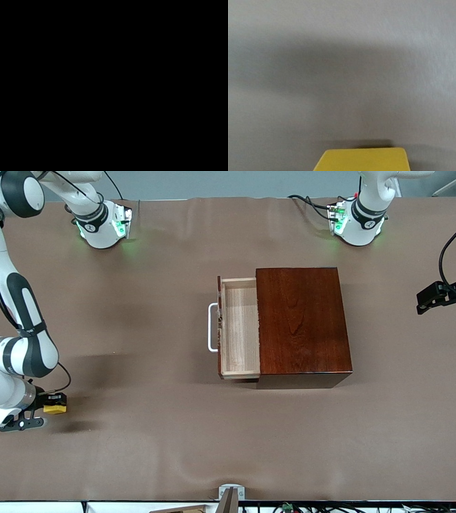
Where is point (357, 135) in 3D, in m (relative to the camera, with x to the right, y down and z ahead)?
(0.011, 0.034, 0.183)

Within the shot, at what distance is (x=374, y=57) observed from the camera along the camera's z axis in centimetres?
17.7

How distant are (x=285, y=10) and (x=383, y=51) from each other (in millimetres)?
70

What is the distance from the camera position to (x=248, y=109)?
7.58 inches

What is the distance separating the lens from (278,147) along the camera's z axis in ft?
0.627

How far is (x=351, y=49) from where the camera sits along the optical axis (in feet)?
0.589

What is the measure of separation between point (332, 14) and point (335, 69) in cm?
3.5

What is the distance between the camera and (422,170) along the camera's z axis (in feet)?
0.583

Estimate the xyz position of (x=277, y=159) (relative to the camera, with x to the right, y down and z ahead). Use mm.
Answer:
(-45, 52, 192)

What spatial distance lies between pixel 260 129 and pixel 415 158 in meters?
0.110

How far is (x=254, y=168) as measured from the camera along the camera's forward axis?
0.639 ft

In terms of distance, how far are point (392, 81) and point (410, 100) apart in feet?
0.058

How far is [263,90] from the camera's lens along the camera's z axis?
19.0 centimetres

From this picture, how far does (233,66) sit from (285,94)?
0.039m

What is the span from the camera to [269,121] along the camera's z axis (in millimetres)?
191

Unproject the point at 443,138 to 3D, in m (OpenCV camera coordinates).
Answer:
(0.069, 0.036, 0.174)

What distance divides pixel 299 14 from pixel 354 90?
61 millimetres

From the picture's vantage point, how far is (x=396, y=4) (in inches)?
6.82
